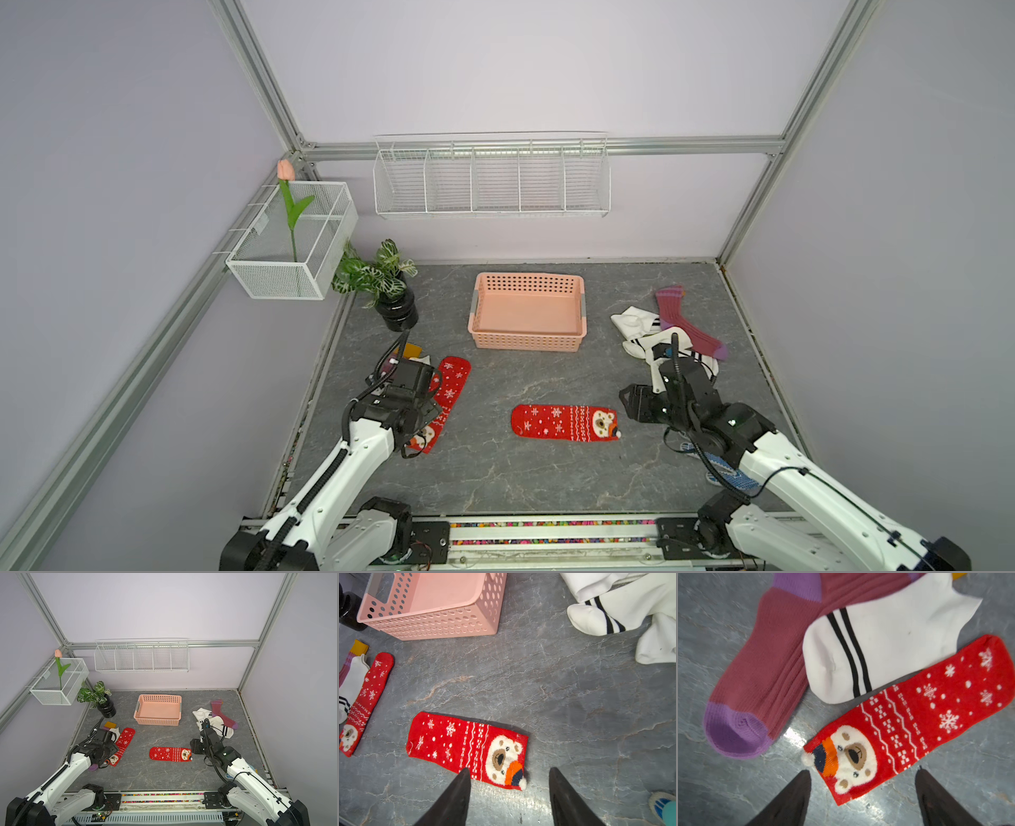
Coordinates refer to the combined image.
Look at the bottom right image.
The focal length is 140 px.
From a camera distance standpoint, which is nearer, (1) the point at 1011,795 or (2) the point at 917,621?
(2) the point at 917,621

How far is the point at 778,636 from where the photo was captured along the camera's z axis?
13.5cm

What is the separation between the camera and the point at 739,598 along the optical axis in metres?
0.140

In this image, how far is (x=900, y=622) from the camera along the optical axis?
0.142 meters

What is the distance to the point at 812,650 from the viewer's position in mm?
125

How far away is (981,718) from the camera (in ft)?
0.494

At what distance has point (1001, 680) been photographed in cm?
14.9

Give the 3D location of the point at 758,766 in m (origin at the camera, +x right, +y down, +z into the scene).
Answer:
(-0.087, 0.063, 0.152)

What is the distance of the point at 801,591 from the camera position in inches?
5.28

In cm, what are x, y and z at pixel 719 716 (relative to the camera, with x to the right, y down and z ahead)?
(-11.4, 1.4, 14.1)

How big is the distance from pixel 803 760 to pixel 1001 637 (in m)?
0.258

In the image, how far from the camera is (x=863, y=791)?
0.149 metres

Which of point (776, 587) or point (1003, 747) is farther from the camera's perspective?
point (1003, 747)

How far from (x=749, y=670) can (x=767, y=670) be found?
15 mm

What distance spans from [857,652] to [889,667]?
0.121 ft

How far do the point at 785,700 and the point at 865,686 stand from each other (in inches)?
3.06
